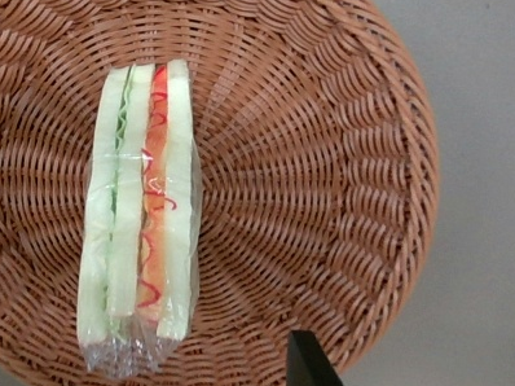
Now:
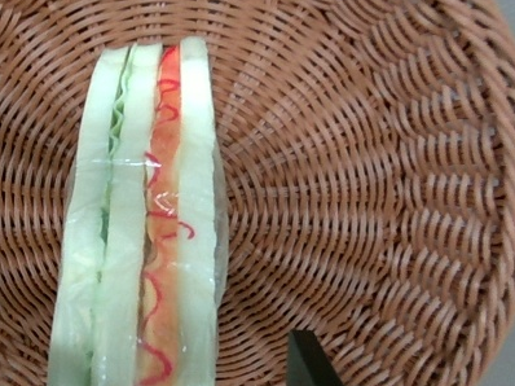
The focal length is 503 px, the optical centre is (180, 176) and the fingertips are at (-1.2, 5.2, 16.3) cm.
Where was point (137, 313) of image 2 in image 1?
[137, 260]
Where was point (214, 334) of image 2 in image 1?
[189, 274]
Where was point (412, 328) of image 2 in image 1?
[352, 277]
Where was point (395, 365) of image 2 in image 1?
[339, 306]
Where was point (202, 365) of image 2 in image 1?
[181, 293]
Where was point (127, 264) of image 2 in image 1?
[129, 227]
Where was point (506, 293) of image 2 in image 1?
[414, 247]
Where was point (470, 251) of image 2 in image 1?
[391, 217]
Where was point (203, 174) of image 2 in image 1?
[183, 164]
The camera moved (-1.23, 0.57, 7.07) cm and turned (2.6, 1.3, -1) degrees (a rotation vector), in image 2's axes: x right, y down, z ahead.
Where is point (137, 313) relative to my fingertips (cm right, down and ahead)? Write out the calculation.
Match in image 1: (137, 260)
Lens distortion: small
With the camera's turn undone = (137, 260) rotated by (-2.6, -1.3, 1) degrees = (123, 283)
Shift in y = 283 − 313 = -30 px
Pixels from centre = 283 − 176 = 107 px
Depth = (focal length × move down − pixels from centre × move ahead) ÷ shift = (503 × 0.57 − 107 × 7.07) ÷ (-30) = (286.71 − 756.49) ÷ (-30) = -469.78 ÷ (-30) = 15.7 cm
Right of the camera = (x − centre x) × depth ÷ focal length = (137 − 180) × 15.7 ÷ 503 = -1.3 cm
Down from the camera = (y − centre y) × depth ÷ focal length = (313 − 176) × 15.7 ÷ 503 = 4.3 cm
From the fingertips = (right, down, depth) − fingertips = (-1.3, 4.3, 15.7) − (-1.2, 5.2, 16.3) = (-0.1, -0.9, -0.6) cm
Between the fingers? maybe
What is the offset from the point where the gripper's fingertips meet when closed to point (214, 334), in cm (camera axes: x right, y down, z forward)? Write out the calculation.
Match in image 1: (189, 274)
Lens distortion: small
With the camera's turn undone = (189, 274) rotated by (-2.6, -1.3, 1) degrees = (176, 298)
Shift in x = 176 − 214 = -38 px
Pixels from centre = 176 − 180 = -4 px
Depth = (focal length × move right − pixels from centre × move ahead) ÷ shift = (503 × (-1.23) − (-4) × 7.07) ÷ (-38) = (-618.69 − (-28.28)) ÷ (-38) = -590.41 ÷ (-38) = 15.5 cm
Right of the camera = (x − centre x) × depth ÷ focal length = (214 − 180) × 15.5 ÷ 503 = 1.0 cm
Down from the camera = (y − centre y) × depth ÷ focal length = (334 − 176) × 15.5 ÷ 503 = 4.9 cm
From the fingertips = (right, down, depth) − fingertips = (1.0, 4.9, 15.5) − (-1.2, 5.2, 16.3) = (2.2, -0.3, -0.8) cm
Between the fingers? maybe
